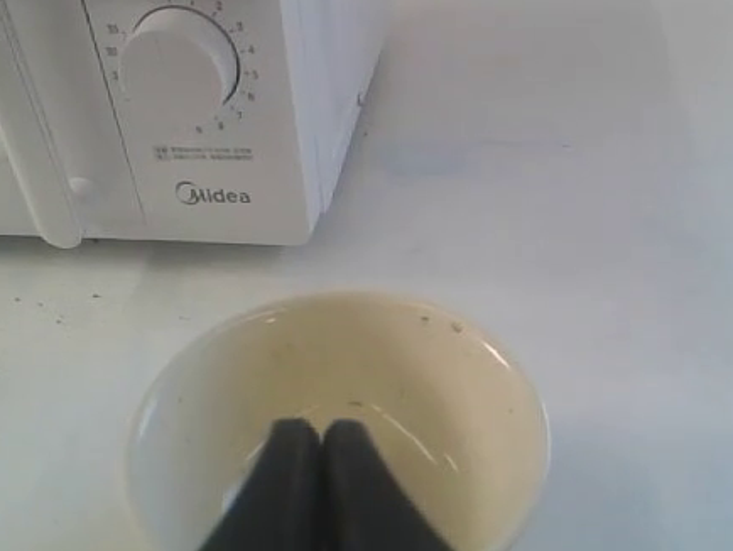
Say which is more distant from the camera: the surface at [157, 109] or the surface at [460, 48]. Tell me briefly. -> The surface at [460, 48] sits farther back.
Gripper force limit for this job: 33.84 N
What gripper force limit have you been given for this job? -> 33.84 N
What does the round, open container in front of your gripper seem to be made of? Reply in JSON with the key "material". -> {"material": "glossy ceramic or plastic"}
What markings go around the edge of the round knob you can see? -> Numbers and small tick marks
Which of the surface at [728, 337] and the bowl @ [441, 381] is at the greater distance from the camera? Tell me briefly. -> The surface at [728, 337].
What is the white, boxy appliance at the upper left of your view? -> A microwave oven
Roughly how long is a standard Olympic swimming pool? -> 50 metres
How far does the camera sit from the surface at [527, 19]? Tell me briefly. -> 24.5 inches from the camera.
